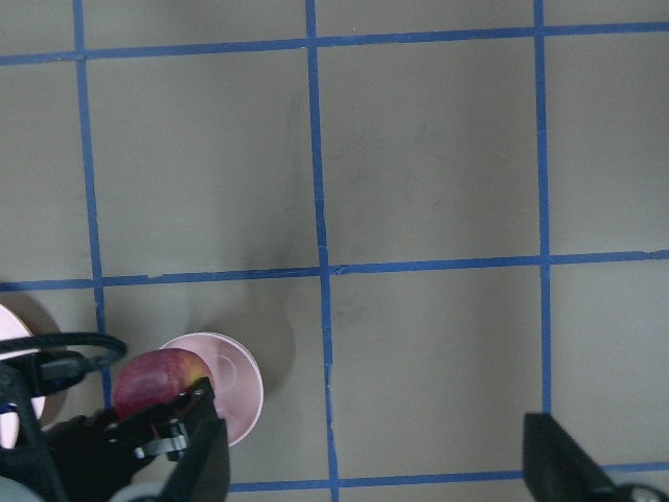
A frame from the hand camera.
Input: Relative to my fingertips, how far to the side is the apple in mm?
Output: Left: 164 millimetres
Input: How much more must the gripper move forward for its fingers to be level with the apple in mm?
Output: 226 millimetres
